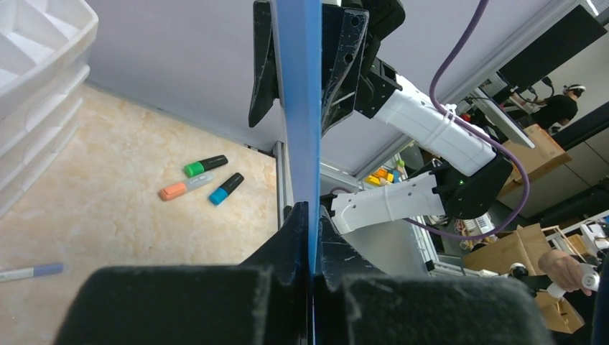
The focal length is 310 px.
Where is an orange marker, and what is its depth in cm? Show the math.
Position in the image: (189, 185)
Edge pixels: (160, 196), (212, 174)
Size in pixels = √((212 - 160)² + (196 - 174)²) = 56 px
Physical size ≈ 11.5 cm
Distance from the camera = focal length × physical size / size in pixels = 310 × 11.5 / 56 = 63.7 cm
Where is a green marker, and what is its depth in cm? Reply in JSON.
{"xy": [204, 165], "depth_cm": 65.7}
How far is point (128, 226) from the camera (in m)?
0.510
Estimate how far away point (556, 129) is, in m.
3.286
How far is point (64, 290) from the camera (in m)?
0.412
